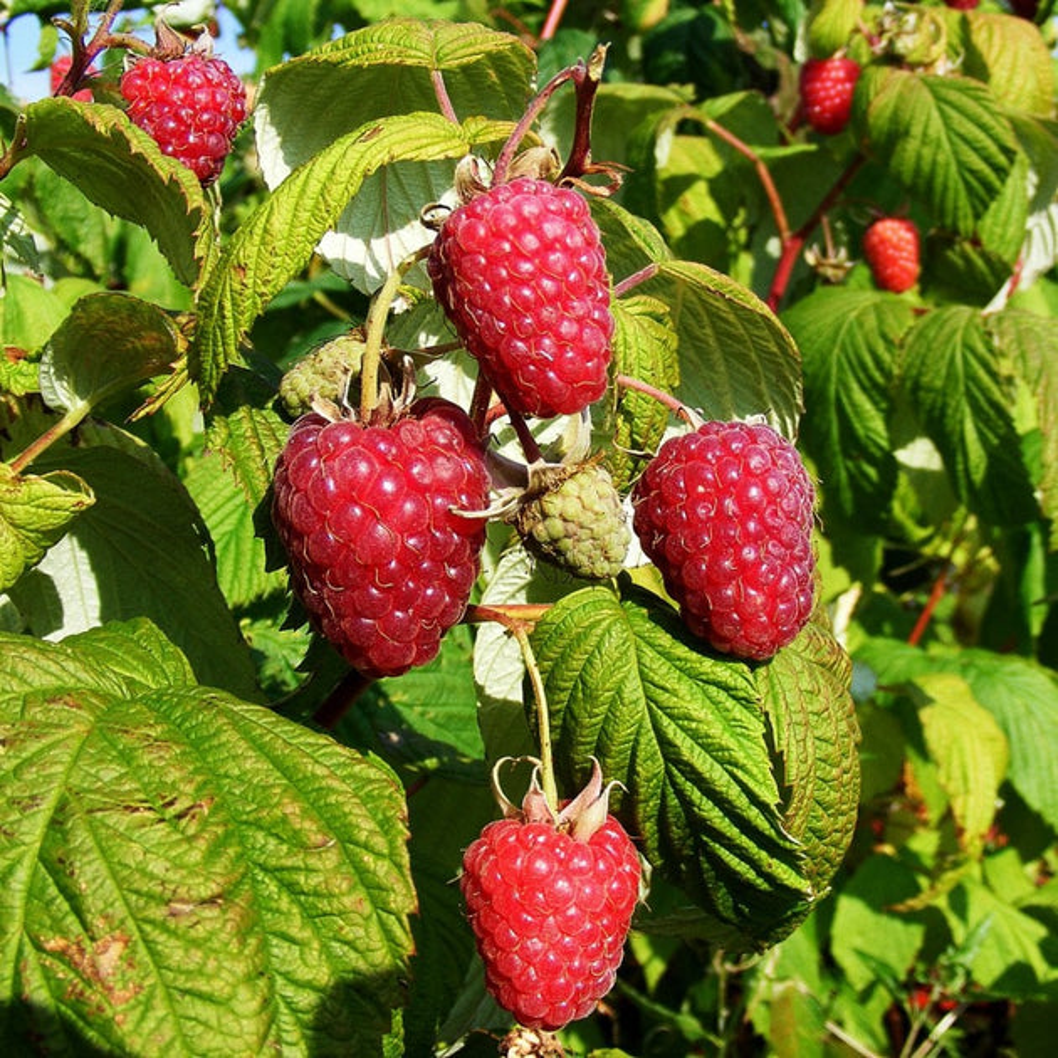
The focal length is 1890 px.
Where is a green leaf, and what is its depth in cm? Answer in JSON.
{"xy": [674, 756], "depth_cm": 19.0}
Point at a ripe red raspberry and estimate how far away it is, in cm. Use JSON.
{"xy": [383, 529], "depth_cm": 17.8}
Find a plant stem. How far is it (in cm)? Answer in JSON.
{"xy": [539, 716], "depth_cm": 18.9}
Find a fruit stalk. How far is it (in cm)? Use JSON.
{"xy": [378, 333], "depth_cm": 17.8}
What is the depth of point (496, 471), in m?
0.19
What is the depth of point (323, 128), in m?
0.23
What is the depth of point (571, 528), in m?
0.18
